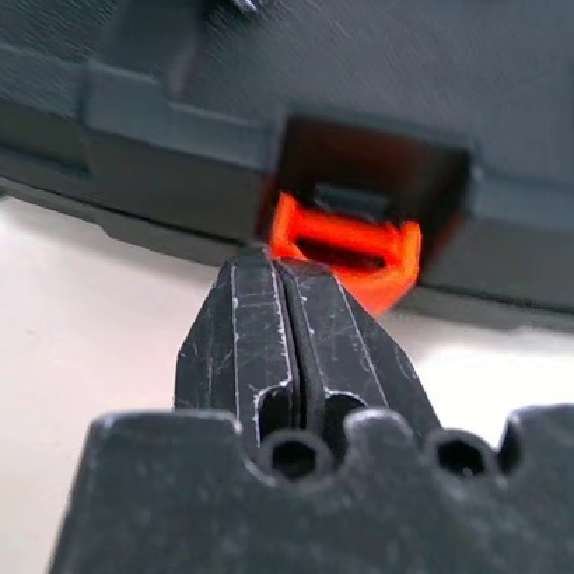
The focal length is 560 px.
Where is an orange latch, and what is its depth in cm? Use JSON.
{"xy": [347, 242], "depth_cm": 11.2}
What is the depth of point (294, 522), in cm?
4.4
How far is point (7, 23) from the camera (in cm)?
11.2
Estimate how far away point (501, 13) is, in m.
0.11
